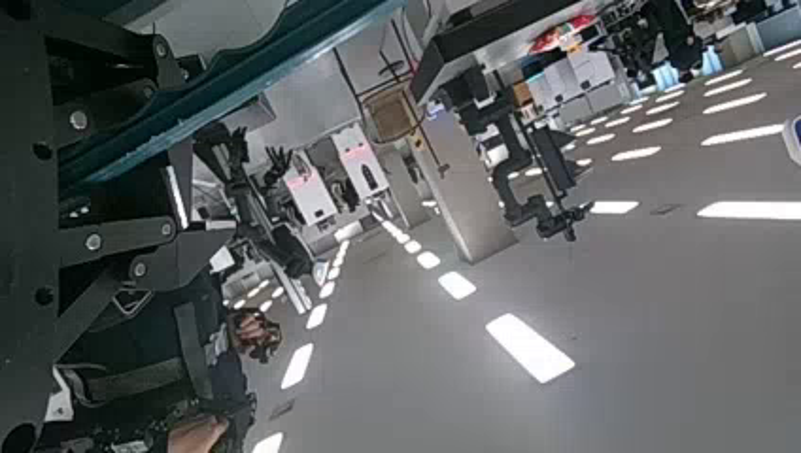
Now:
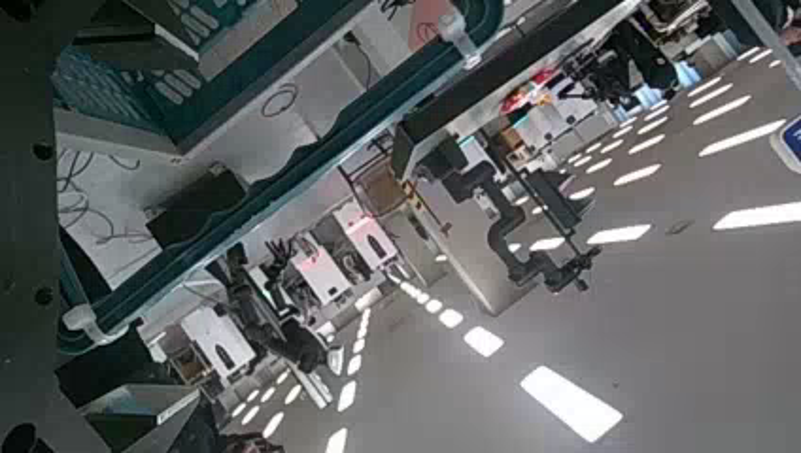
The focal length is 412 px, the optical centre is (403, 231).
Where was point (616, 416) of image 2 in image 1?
[569, 363]
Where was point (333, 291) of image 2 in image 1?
[319, 214]
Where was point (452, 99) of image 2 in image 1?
[489, 23]
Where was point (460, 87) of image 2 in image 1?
[499, 13]
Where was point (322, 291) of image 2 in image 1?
[308, 212]
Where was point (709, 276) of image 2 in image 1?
[681, 257]
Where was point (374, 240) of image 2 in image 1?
[368, 170]
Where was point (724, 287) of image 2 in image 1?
[692, 269]
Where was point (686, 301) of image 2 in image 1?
[655, 276]
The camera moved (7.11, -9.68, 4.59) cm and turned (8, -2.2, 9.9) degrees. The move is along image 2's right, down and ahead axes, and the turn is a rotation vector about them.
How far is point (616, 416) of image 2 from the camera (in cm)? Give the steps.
Match in image 1: (569, 363)
Lens distortion: small
With the camera's turn undone = (569, 363) rotated by (-8, 2.2, -9.9) degrees = (624, 398)
Shift in y = 398 - 416 = -18 px
Pixels from centre = 398 - 231 = 167 px
Depth = (focal length × move down - pixels from centre × move ahead) / shift = (412 × (-9.68) - 167 × 4.59) / (-18) = (-3988.16 - 766.53) / (-18) = -4754.69 / (-18) = 264.1 cm
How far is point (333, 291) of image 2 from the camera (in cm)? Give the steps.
Match in image 1: (319, 214)
Lens distortion: small
With the camera's turn undone = (319, 214) rotated by (-8, 2.2, -9.9) degrees = (338, 285)
Shift in y = 285 - 291 = -6 px, too small to triangulate
Depth by eye ≈ 624.1 cm
